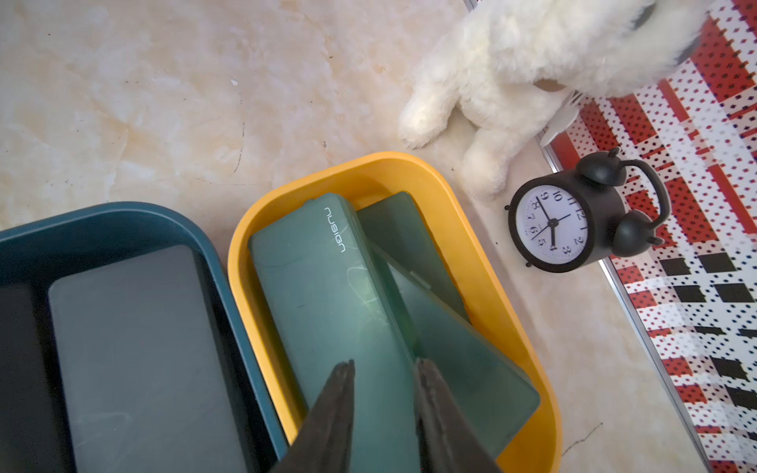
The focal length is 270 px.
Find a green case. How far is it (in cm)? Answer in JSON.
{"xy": [329, 302], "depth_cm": 15.6}
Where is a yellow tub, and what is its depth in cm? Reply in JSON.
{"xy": [366, 179], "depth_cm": 21.4}
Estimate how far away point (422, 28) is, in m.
0.335
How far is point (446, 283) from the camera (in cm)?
22.6
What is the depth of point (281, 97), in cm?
26.5
